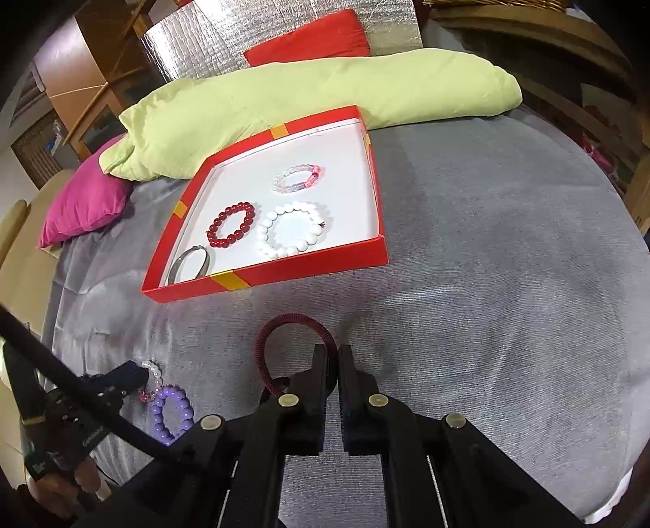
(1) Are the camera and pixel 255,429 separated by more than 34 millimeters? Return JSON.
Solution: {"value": true}
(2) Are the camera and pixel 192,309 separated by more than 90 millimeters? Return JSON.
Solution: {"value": true}
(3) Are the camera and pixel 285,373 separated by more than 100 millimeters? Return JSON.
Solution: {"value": true}
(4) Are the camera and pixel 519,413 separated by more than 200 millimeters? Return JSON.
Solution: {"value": false}
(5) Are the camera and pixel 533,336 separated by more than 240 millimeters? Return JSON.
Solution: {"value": false}
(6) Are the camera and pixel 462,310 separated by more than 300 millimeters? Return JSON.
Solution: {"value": false}
